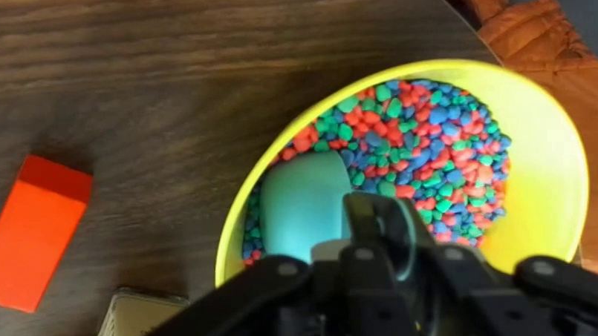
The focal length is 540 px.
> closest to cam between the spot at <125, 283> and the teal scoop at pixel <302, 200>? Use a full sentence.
Measured from the camera, the closer of the spot at <125, 283> and the teal scoop at pixel <302, 200> is the teal scoop at pixel <302, 200>.
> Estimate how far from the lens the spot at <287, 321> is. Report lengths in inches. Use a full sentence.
In this image, the depth of the spot at <287, 321> is roughly 4.6 inches.
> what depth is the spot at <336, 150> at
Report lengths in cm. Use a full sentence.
From the lens, the spot at <336, 150> is about 25.1 centimetres away.
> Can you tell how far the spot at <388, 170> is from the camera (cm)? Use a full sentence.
Measured from the camera, the spot at <388, 170> is 26.0 centimetres away.
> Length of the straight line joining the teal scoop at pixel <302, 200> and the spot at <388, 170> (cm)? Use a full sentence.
The segment joining the teal scoop at pixel <302, 200> and the spot at <388, 170> has a length of 5.0 centimetres.
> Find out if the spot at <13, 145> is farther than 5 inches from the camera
Yes
